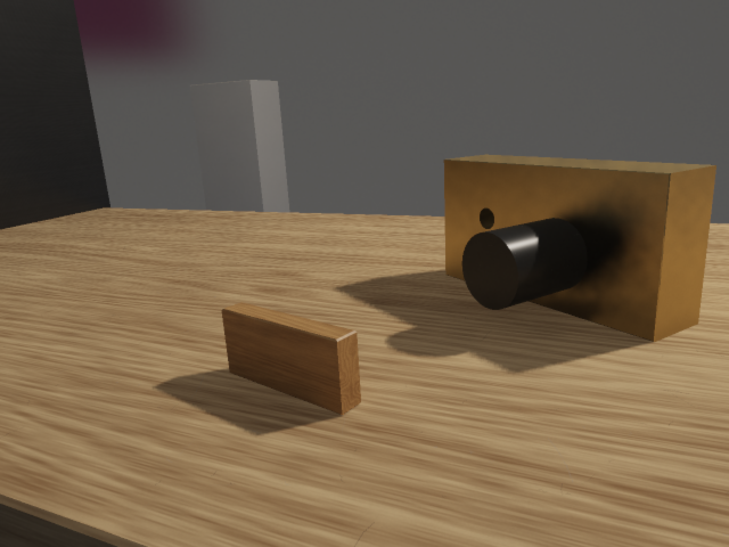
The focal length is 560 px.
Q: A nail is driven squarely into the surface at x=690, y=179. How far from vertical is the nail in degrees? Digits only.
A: 90
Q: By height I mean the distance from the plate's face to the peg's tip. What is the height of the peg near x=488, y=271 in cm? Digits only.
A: 6
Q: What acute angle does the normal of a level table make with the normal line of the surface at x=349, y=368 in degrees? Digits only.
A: 90
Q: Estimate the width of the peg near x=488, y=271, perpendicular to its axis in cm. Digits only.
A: 5
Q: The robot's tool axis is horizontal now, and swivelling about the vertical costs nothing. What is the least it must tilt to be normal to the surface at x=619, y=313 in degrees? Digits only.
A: 0
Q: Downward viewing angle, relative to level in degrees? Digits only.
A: 16
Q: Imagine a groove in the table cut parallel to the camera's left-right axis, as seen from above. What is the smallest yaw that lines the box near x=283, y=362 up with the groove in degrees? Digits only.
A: 39
